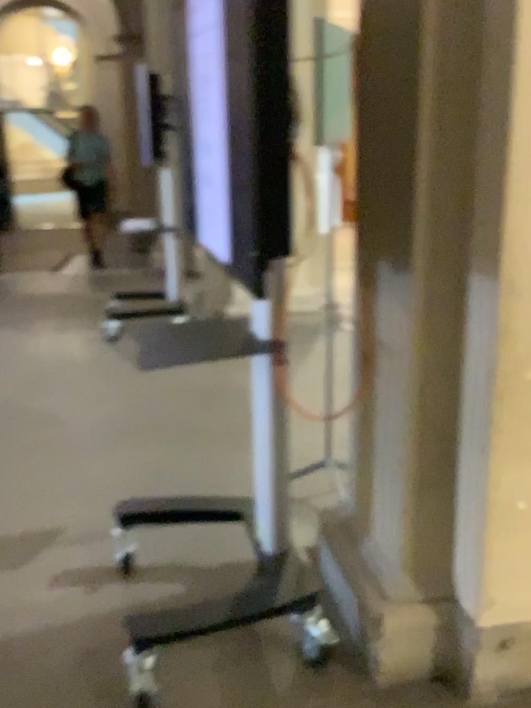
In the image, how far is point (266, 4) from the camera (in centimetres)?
179

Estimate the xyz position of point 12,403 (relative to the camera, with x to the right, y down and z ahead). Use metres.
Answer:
(-1.39, 0.27, 4.81)

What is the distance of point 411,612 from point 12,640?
3.88 feet

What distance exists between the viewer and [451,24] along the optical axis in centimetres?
206

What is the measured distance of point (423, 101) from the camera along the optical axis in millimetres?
2094

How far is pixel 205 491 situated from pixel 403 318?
1.68 metres

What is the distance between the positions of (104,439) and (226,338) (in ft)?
5.60

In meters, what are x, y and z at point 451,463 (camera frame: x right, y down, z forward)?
(0.50, 0.29, 2.30)

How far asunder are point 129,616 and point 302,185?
1363 mm

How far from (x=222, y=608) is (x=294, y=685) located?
0.29 metres

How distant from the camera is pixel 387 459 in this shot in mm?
2391

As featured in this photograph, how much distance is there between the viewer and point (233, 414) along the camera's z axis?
178 inches

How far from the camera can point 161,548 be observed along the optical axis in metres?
3.18

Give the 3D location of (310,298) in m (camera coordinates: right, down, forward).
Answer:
(0.16, -0.20, 3.16)

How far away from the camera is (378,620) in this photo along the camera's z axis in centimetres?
239

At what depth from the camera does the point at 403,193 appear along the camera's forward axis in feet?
7.31

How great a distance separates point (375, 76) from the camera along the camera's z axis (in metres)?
2.25

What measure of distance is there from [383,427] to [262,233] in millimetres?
765
